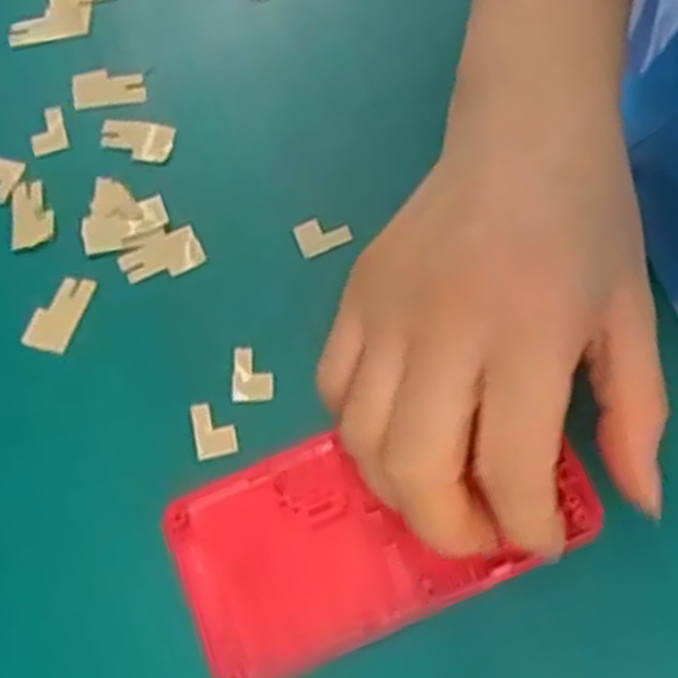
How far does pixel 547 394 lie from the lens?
25.5cm

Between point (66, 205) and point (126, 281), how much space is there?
38mm

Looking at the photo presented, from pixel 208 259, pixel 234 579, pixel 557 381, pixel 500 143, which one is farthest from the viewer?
pixel 208 259

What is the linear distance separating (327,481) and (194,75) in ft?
0.558

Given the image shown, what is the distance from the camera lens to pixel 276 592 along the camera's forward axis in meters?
0.308

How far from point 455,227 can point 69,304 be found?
0.155 m

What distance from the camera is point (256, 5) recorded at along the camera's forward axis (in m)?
0.400

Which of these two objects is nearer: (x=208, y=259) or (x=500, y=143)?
(x=500, y=143)

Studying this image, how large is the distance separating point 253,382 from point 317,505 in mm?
50

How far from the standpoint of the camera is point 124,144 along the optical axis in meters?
0.378

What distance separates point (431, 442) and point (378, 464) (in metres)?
0.015

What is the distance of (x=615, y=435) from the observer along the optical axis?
27.5 cm

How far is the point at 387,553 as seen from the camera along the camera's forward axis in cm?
30.8

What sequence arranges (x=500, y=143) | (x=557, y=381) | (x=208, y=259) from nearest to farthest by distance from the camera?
(x=557, y=381) → (x=500, y=143) → (x=208, y=259)

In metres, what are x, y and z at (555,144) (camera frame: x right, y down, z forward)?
(0.059, -0.053, 0.277)

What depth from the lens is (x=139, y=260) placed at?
361mm

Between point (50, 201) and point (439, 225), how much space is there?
0.542 feet

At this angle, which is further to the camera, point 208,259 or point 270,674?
point 208,259

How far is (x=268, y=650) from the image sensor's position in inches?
11.94

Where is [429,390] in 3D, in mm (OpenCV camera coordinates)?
(23, 13, 258)

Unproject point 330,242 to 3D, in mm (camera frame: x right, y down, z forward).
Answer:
(-3, -34, 356)

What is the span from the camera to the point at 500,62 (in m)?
0.297
